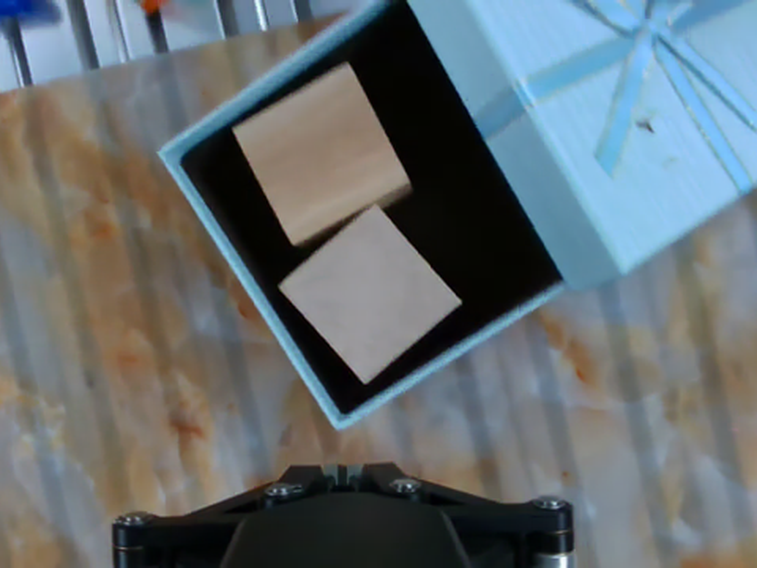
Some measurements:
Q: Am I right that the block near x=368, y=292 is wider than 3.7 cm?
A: Yes
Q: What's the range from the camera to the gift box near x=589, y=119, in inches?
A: 10.8 in
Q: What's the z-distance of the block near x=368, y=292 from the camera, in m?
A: 0.314 m
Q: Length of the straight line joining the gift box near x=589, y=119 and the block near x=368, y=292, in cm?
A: 11.4 cm
